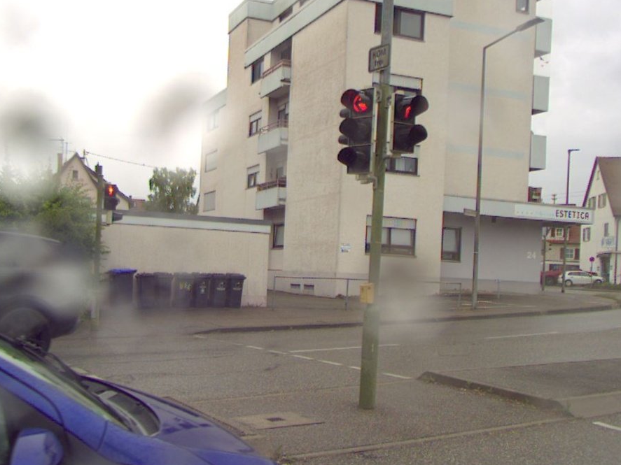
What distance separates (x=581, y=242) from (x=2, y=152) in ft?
199

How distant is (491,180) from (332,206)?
9653mm

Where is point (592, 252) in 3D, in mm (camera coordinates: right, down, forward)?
(28178, 2125, 76497)

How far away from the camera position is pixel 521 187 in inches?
1406

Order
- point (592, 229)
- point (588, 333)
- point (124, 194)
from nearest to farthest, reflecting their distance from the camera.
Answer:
point (588, 333), point (124, 194), point (592, 229)

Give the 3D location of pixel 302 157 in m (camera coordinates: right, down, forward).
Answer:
(-0.46, -3.23, 31.64)

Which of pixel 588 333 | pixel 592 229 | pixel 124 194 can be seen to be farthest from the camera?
pixel 592 229

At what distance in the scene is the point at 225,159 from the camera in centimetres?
4031

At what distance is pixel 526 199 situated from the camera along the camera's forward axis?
3378 cm

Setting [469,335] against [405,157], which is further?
[405,157]

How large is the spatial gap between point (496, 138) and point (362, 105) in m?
29.5

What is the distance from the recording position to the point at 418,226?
30628 mm

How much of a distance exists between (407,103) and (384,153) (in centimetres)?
54

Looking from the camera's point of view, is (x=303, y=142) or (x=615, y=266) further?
(x=615, y=266)

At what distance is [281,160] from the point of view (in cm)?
3494

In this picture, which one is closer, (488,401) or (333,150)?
(333,150)

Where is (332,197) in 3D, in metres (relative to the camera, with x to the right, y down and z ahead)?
(0.82, -1.37, 28.95)

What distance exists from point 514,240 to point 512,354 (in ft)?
81.1

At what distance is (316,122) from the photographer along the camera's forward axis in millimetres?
30635

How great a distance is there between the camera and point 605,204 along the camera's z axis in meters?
73.8

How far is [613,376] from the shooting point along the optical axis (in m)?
8.93

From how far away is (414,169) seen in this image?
30641 mm

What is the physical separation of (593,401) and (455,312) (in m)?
12.4
